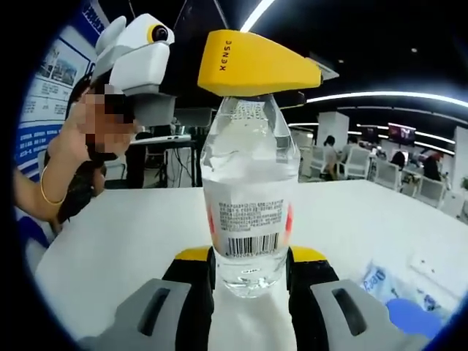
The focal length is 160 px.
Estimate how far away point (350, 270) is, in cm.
15.4
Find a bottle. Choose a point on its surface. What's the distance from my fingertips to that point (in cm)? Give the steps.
Where the fingertips would meet: pixel (261, 242), depth ≈ 12.8 cm
Bottle: pixel (251, 156), depth ≈ 6.6 cm
Ahead = object depth - fingertip depth = 6.6 - 12.8 = -6.2 cm
Right of the fingertips ≈ -1.0 cm
Down from the fingertips ≈ -6.5 cm
Distance = √(ahead² + right² + down²) = √((-6.2)² + (-1.0)² + (-6.5)²) = 9.0 cm
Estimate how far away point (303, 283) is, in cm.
6.2
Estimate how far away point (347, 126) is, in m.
4.02
